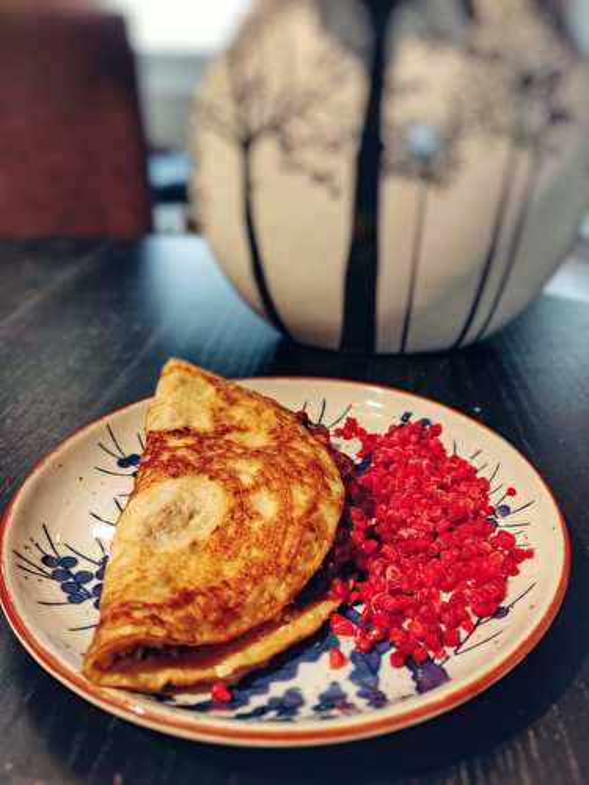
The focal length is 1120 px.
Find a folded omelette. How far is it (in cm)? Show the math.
Position in the image: (215, 539)
Edge pixels: (168, 686), (256, 394)
Size in the image = sqrt((256 - 168)^2 + (686 - 394)^2) = 305 px
Real size ≈ 14.0 cm
Distance = focal length * real size / size in the image = 1120 * 14.0 / 305 = 51.4 cm
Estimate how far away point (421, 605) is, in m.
0.498
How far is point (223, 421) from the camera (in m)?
0.594
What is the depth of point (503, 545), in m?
0.523
